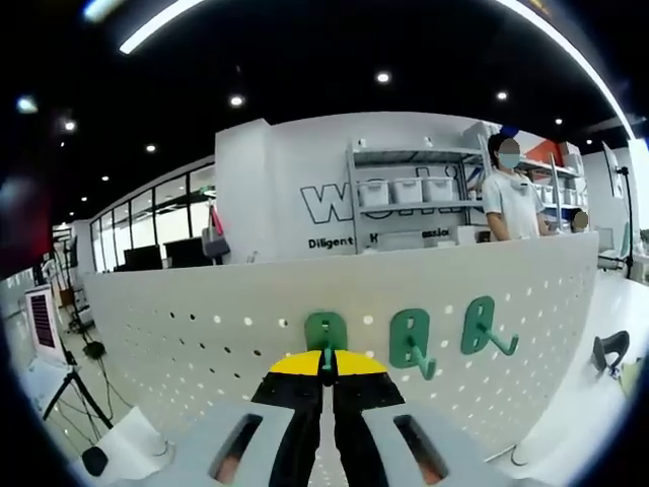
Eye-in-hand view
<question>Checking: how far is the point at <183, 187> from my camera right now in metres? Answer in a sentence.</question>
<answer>The range from the camera to the point at <183, 187> is 3.11 meters.</answer>
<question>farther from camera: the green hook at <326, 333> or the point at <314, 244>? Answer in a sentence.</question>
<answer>Seen from the camera, of the green hook at <326, 333> and the point at <314, 244> the further one is the point at <314, 244>.</answer>
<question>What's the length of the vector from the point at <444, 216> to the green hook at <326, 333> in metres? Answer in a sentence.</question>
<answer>The point at <444, 216> and the green hook at <326, 333> sit about 2.68 meters from each other.</answer>
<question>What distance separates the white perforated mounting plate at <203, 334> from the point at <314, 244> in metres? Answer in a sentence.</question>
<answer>The direct distance between the white perforated mounting plate at <203, 334> and the point at <314, 244> works out to 2.43 meters.</answer>
